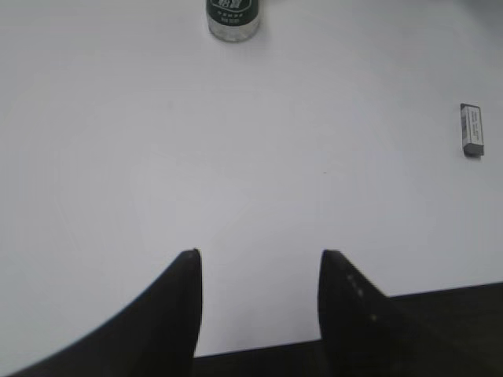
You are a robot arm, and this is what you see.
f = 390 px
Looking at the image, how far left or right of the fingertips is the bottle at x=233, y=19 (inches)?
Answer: left by 1
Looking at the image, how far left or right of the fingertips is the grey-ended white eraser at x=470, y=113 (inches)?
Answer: right by 8
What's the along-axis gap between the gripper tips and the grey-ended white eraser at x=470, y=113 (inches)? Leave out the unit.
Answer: 11
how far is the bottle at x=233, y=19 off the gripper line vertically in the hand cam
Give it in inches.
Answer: up by 3
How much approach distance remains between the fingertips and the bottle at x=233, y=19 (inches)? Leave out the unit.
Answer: 13
